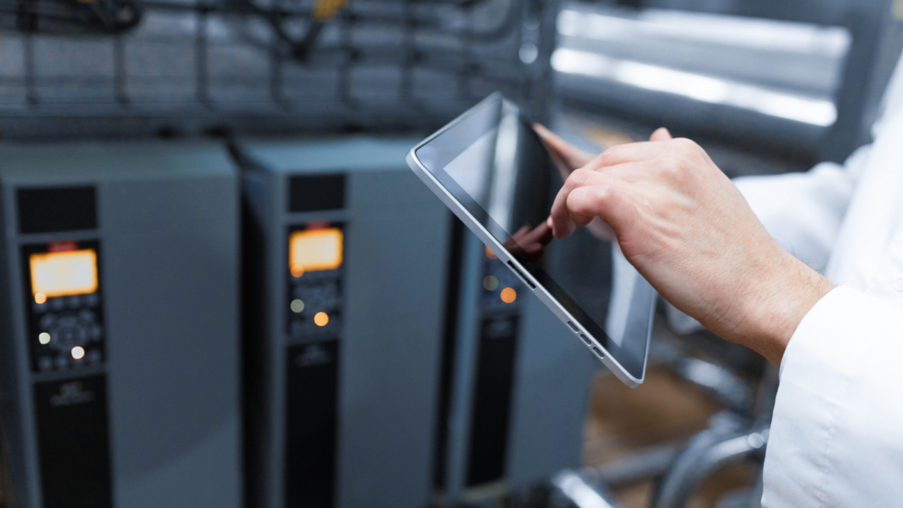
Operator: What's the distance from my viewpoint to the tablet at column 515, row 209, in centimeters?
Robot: 53.3
